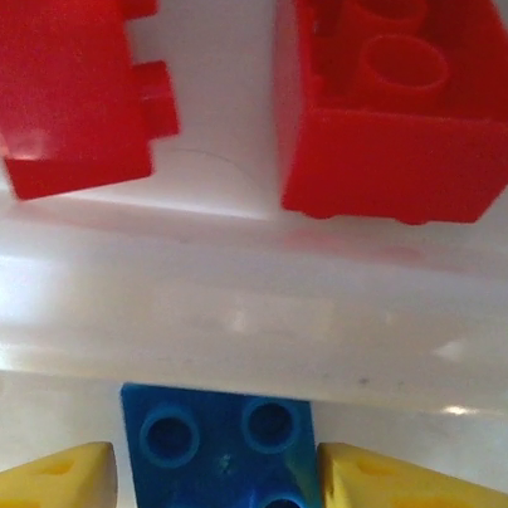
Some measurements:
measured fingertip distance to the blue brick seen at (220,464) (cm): 0.9
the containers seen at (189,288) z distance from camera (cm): 5.6
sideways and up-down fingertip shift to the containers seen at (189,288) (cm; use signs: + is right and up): -0.4, +4.7
